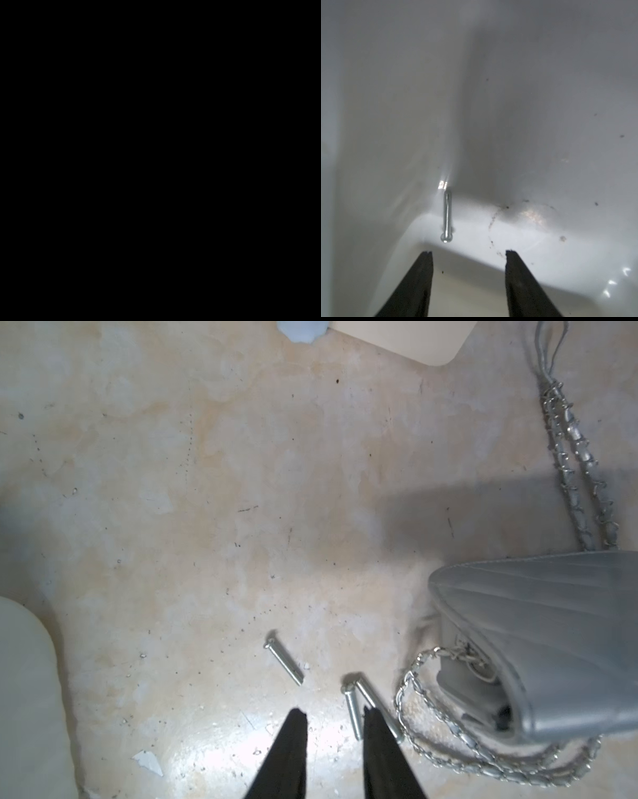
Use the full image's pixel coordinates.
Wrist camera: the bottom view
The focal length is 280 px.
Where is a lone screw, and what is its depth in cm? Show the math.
Location: (284, 662)
Opposite edges: (267, 635), (300, 685)
Apparent size = √((300 − 267)² + (685 − 635)²) = 60 px
Actual size ≈ 3.5 cm
Distance from the camera = focal length × actual size / apparent size = 280 × 3.5 / 60 = 16.3 cm
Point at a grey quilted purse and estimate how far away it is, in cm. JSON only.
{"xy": [586, 640], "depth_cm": 9.3}
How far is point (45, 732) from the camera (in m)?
0.148
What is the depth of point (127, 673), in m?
0.173
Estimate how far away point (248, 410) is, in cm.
16.9
